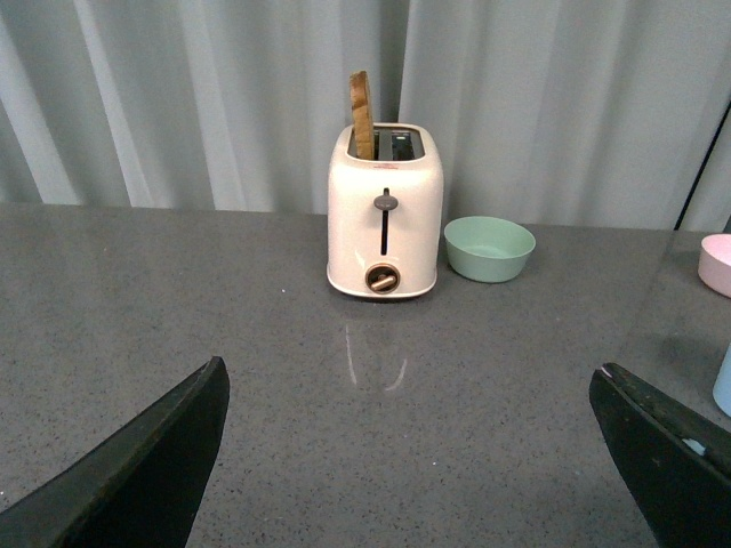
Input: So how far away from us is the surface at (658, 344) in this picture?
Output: 49.7 cm
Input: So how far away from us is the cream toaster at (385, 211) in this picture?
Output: 46.7 cm
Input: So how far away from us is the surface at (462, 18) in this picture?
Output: 59.5 cm
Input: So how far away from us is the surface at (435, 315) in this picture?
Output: 53.4 cm
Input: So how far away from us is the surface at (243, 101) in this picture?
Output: 66.5 cm
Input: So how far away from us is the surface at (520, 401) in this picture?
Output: 42.0 cm
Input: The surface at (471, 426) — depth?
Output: 39.4 cm
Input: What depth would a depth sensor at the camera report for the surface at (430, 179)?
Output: 47.1 cm
